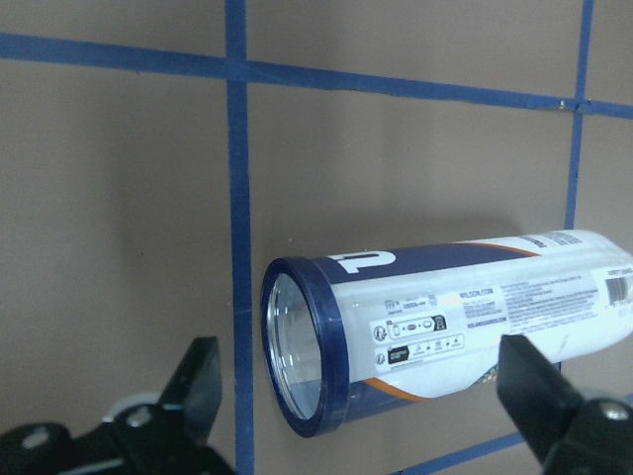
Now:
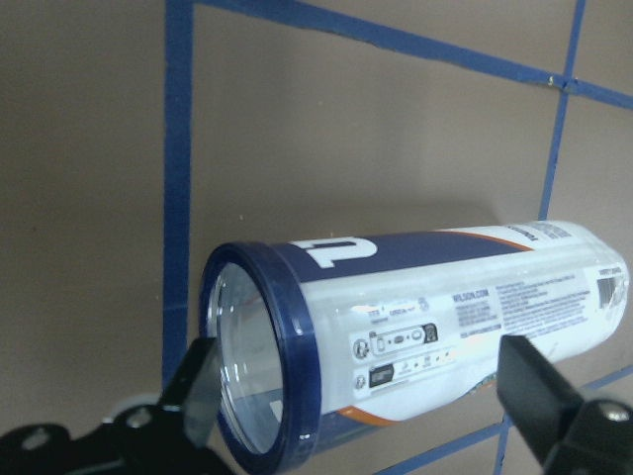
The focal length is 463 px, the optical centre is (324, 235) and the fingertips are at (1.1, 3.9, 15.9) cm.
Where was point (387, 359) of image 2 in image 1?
[402, 342]
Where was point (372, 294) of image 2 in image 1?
[389, 292]
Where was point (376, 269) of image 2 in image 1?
[393, 273]
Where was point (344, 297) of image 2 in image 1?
[366, 294]
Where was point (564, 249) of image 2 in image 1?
[571, 254]
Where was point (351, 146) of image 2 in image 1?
[377, 178]
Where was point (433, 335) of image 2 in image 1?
[442, 325]
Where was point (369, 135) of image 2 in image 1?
[392, 167]
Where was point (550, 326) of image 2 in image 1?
[557, 319]
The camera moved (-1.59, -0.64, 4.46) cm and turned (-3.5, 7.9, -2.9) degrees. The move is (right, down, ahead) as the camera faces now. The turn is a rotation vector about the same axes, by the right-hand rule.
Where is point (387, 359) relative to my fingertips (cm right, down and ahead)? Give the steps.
Same point in image 1: (402, 342)
Lens distortion: small
Corrected for the turn = (402, 342) rotated by (3.5, -7.9, 2.9) degrees = (332, 314)
Shift in x = 332 - 387 = -55 px
Pixels from centre = 332 - 324 = 8 px
Depth = (focal length * move right - pixels from centre * move ahead) / shift = (463 * (-1.59) - 8 * 4.46) / (-55) = (-736.17 - 35.68) / (-55) = -771.85 / (-55) = 14.0 cm
Right of the camera = (x - centre x) * depth / focal length = (387 - 324) * 14.0 / 463 = 1.9 cm
Down from the camera = (y - centre y) * depth / focal length = (359 - 235) * 14.0 / 463 = 3.7 cm
From the fingertips = (right, down, depth) - fingertips = (1.9, 3.7, 14.0) - (1.1, 3.9, 15.9) = (0.8, -0.2, -1.9) cm
Between the fingers? yes
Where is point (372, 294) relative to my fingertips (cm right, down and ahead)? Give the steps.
Same point in image 1: (389, 292)
Lens distortion: small
Corrected for the turn = (389, 292) rotated by (3.5, -7.9, 2.9) degrees = (322, 265)
Shift in x = 322 - 372 = -50 px
Pixels from centre = 322 - 324 = -2 px
Depth = (focal length * move right - pixels from centre * move ahead) / shift = (463 * (-1.59) - (-2) * 4.46) / (-50) = (-736.17 - (-8.92)) / (-50) = -727.25 / (-50) = 14.5 cm
Right of the camera = (x - centre x) * depth / focal length = (372 - 324) * 14.5 / 463 = 1.5 cm
Down from the camera = (y - centre y) * depth / focal length = (294 - 235) * 14.5 / 463 = 1.8 cm
From the fingertips = (right, down, depth) - fingertips = (1.5, 1.8, 14.5) - (1.1, 3.9, 15.9) = (0.4, -2.1, -1.4) cm
Between the fingers? no
